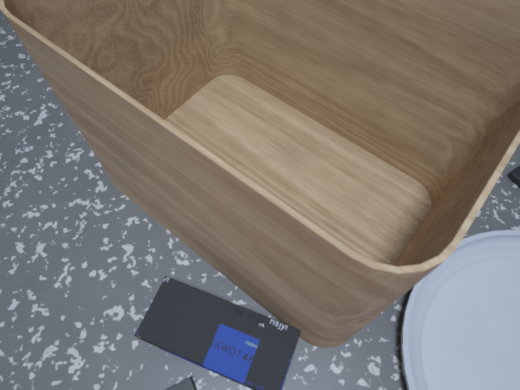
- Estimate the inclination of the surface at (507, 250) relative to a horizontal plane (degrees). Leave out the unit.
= 33
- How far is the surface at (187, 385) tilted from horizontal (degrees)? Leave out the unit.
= 0
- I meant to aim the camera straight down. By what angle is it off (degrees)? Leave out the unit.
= 29
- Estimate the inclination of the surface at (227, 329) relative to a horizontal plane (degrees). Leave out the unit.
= 0
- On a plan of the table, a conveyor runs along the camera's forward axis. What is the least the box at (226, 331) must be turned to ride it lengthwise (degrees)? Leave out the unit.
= 68
